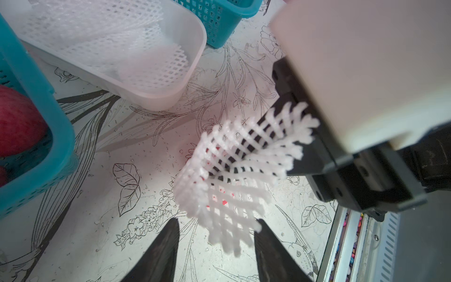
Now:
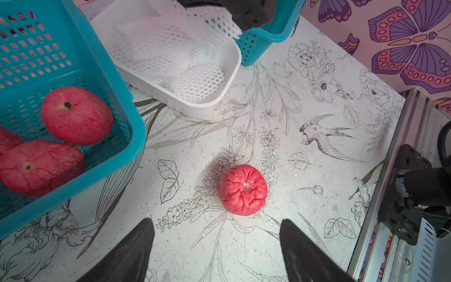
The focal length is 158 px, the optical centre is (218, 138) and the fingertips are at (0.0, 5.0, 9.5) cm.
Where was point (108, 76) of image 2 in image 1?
[11, 63]
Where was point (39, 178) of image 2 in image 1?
out of view
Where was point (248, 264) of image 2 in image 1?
[224, 268]
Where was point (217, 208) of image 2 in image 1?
[188, 212]
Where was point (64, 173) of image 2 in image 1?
out of view
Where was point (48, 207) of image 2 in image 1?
out of view
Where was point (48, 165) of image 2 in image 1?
out of view
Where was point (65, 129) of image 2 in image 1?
out of view
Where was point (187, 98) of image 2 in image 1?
[141, 88]
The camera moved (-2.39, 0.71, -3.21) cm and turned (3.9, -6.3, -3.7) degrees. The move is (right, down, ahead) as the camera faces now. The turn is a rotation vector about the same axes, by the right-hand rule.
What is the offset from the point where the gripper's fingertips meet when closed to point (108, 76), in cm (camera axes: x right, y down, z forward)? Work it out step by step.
Same point in image 1: (11, 63)
Lens distortion: small
Without the rotation = (11, 63) rotated by (-3.9, 6.3, 3.7) degrees = (61, 73)
Disparity in x = 61 - 108 = -47 px
Pixels from centre = 61 - 218 = -157 px
Depth = (focal length * move right - pixels from centre * move ahead) / disparity = (158 * (-2.39) - (-157) * (-3.21)) / (-47) = (-377.62 - 503.97) / (-47) = -881.59 / (-47) = 18.8 cm
Right of the camera: about -13.0 cm
Down from the camera: about -6.9 cm
From the fingertips = (right, down, depth) - fingertips = (-13.0, -6.9, 18.8) - (0.0, 5.0, 9.5) = (-13.0, -11.9, 9.3) cm
Between the fingers? no
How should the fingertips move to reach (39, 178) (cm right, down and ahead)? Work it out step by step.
Same point in image 1: out of view, so can't triangulate
Depth by eye: about 17.6 cm
Right of the camera: about -19.9 cm
Down from the camera: about 4.2 cm
From the fingertips = (right, down, depth) - fingertips = (-19.9, 4.2, 17.6) - (0.0, 5.0, 9.5) = (-19.9, -0.8, 8.1) cm
Between the fingers? no
